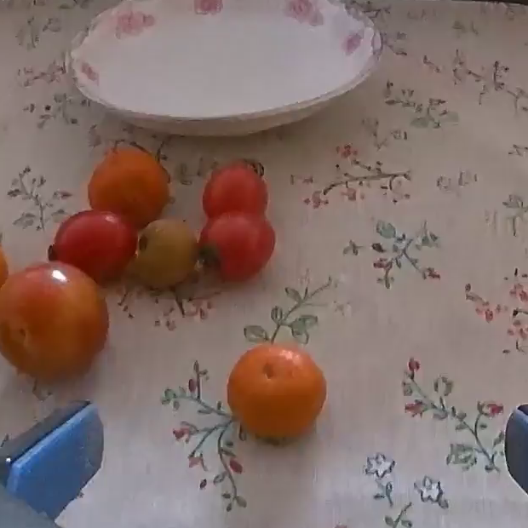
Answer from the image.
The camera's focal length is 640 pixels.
### Seen from the camera, does the orange fruit at pixel (277, 387) have to move closer or farther to get over to the white plate at pixel (234, 56)?
farther

### Is the orange fruit at pixel (277, 387) too big across to fit between gripper fingers set to 8 centimeters?
no

### To land on the white plate at pixel (234, 56), should the orange fruit at pixel (277, 387) move up or down on screen?
up

